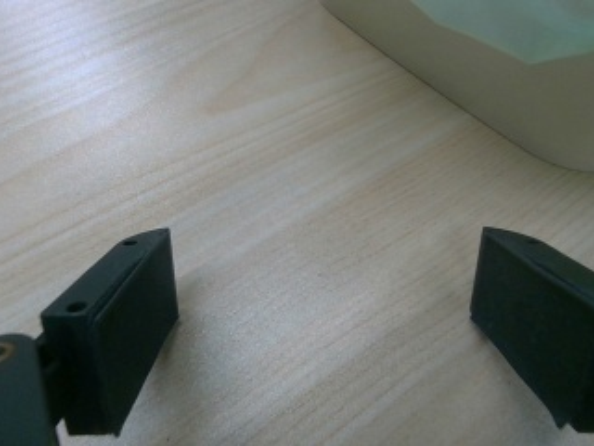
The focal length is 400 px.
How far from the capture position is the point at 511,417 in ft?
0.311

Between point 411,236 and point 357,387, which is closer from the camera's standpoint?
point 357,387

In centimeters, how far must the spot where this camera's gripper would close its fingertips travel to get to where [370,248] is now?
1.3

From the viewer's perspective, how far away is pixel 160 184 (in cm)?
12.5

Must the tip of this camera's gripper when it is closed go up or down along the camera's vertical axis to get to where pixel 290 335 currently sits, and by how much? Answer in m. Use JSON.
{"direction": "down", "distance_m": 0.021}

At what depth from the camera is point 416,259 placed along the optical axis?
0.375ft

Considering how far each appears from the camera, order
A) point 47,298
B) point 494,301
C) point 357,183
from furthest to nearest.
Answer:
point 357,183, point 47,298, point 494,301

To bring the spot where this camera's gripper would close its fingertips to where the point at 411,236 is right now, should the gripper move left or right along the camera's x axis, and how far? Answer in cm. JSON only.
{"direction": "right", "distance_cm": 2.5}

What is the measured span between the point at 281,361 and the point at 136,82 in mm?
112

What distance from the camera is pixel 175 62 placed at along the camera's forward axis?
0.499 ft

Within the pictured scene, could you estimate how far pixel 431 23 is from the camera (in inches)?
5.29

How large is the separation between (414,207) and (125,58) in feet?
0.395

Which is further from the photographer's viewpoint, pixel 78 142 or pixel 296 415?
pixel 78 142

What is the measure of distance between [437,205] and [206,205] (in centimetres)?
7.0

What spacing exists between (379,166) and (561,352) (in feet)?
0.249

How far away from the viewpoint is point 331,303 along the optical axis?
10.8 cm

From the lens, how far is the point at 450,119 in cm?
14.0

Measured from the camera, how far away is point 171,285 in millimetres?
88

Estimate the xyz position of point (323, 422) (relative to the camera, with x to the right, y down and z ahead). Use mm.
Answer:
(6, 46, 93)

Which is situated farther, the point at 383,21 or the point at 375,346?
the point at 383,21

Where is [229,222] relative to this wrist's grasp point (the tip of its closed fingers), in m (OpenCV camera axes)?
(-0.029, -0.008, 0.005)

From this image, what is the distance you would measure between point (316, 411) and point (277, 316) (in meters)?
0.025

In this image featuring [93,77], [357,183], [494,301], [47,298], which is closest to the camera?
[494,301]

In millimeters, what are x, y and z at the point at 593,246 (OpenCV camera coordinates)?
(86, 7, 117)

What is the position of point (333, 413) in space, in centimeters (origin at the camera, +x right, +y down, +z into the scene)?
(0.9, 4.5, 9.5)

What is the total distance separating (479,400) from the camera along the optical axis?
96mm

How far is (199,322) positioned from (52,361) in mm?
45
